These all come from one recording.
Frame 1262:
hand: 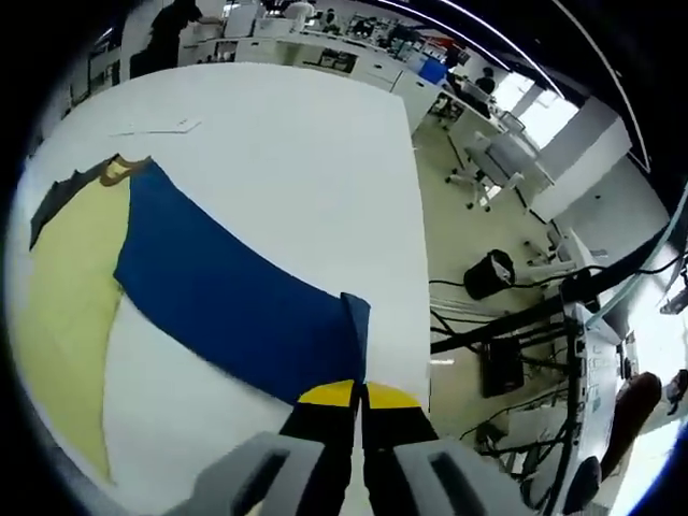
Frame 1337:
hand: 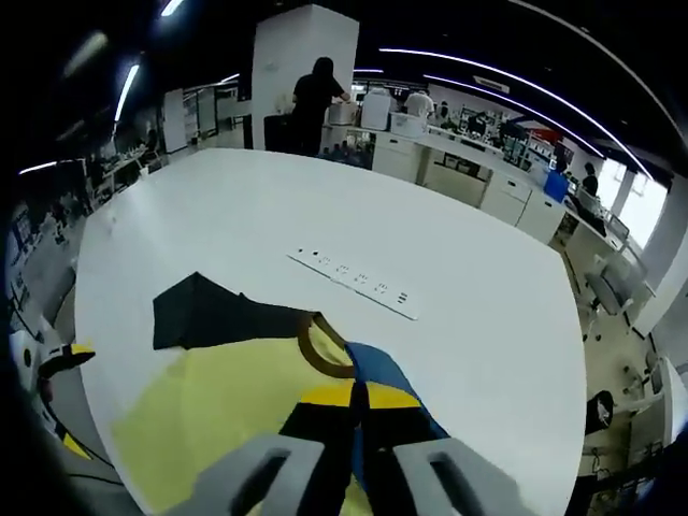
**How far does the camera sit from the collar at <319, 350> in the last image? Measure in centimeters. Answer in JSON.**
{"estimate_cm": 30.8}

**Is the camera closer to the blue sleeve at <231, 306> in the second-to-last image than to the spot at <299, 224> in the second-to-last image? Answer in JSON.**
{"estimate": true}

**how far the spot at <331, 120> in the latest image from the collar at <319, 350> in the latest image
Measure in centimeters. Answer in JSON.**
{"estimate_cm": 253.1}

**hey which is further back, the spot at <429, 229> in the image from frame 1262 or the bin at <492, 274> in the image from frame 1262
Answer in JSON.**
{"estimate": "spot at <429, 229> in the image from frame 1262"}

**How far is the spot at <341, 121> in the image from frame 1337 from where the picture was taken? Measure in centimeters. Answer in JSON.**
{"estimate_cm": 202.5}

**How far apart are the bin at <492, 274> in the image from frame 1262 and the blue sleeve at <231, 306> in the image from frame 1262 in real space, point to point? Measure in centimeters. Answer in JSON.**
{"estimate_cm": 138.2}

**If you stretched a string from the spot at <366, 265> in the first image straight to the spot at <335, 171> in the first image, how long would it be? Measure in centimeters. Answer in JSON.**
{"estimate_cm": 15.4}

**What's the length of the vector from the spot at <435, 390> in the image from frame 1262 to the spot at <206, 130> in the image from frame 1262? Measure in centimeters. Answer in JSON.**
{"estimate_cm": 138.3}

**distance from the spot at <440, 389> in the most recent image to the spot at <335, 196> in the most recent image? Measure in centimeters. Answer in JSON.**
{"estimate_cm": 60.3}

